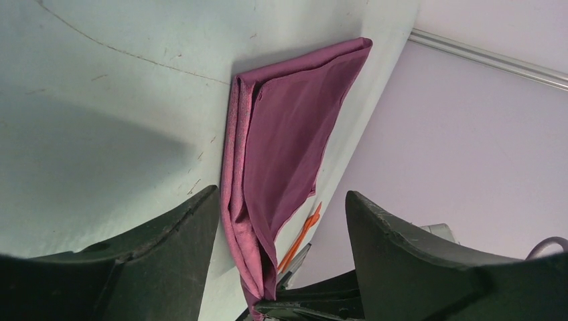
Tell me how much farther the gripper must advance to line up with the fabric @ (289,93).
8.7 cm
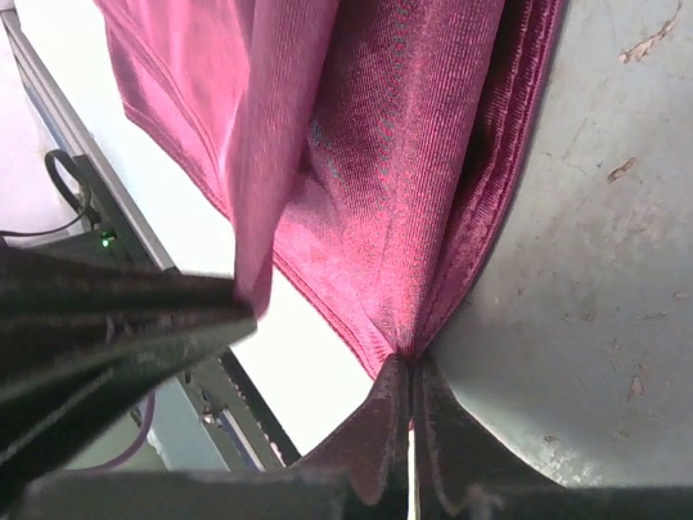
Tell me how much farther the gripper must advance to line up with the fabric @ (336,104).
3.9 cm
